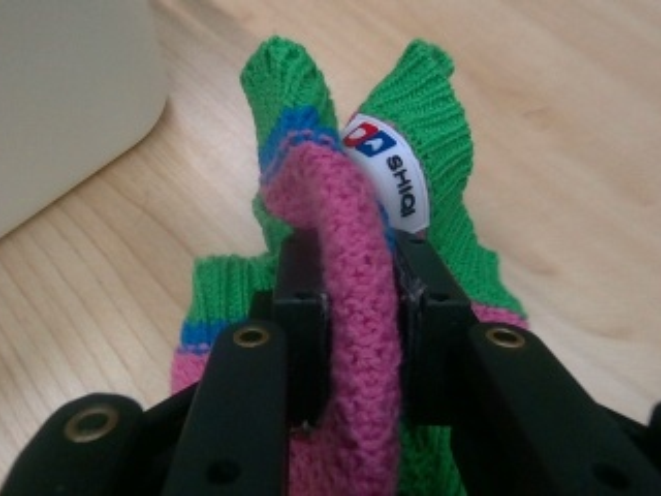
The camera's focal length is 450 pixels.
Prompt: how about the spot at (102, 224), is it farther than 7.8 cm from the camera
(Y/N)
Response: Y.

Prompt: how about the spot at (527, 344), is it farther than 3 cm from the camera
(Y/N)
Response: Y.

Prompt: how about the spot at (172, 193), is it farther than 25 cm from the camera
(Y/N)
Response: N.

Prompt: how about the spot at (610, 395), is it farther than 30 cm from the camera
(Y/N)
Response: N.

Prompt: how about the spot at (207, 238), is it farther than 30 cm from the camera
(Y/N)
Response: N.

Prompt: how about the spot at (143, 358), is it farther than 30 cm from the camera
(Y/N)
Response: N.

